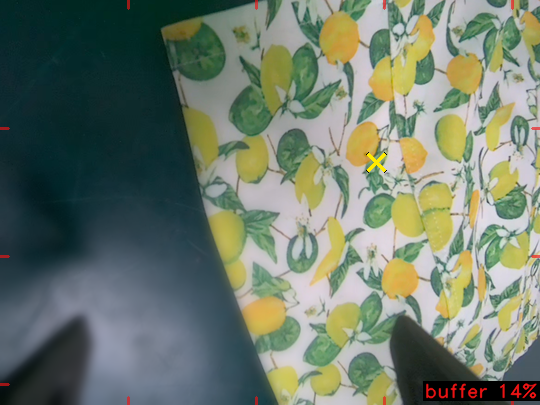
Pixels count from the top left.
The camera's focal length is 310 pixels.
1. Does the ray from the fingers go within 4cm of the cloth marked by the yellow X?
No.
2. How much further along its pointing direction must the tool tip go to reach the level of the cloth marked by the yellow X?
9.2cm.
